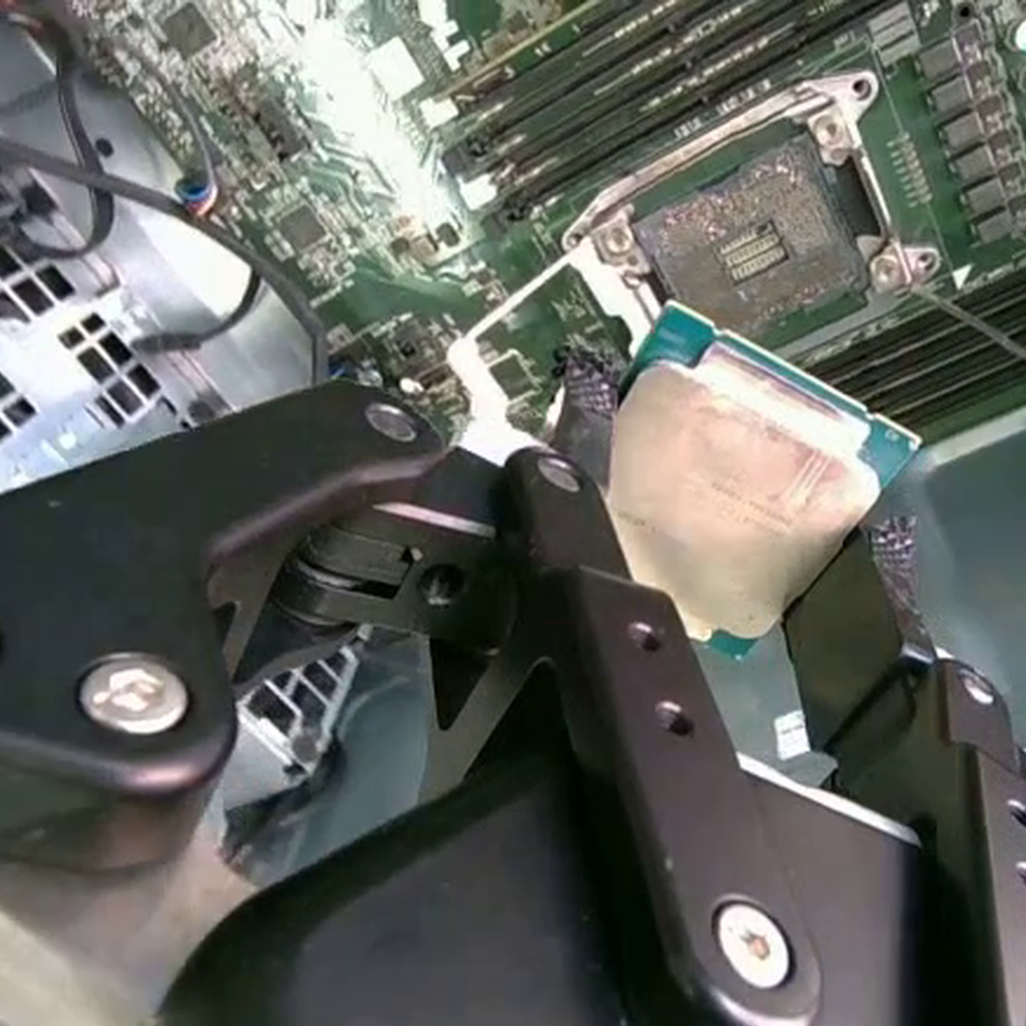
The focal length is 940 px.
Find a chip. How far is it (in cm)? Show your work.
Position in the image: (757, 247)
Opposite edges: (666, 289), (841, 209)
Apparent size = √((841 - 666)² + (289 - 209)²) = 192 px
Physical size ≈ 5.8 cm
Distance from the camera = focal length × physical size / apparent size = 940 × 5.8 / 192 = 28.4 cm
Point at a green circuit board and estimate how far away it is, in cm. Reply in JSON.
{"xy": [416, 151], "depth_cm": 27.7}
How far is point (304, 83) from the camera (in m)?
0.267
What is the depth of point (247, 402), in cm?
34.3
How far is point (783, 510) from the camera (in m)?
0.146
